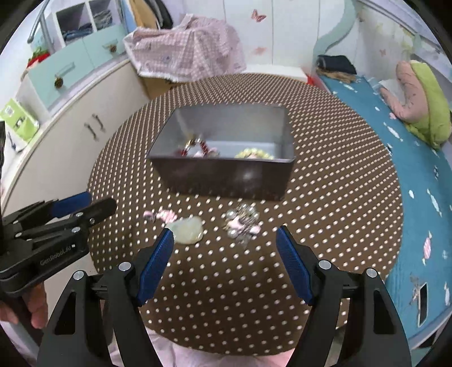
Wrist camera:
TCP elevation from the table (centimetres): 5
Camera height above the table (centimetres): 18
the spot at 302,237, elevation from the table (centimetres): 0
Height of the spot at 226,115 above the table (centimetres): 5
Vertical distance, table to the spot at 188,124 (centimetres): 4
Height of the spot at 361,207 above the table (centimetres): 0
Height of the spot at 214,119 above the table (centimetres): 4
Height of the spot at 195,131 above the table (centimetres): 2
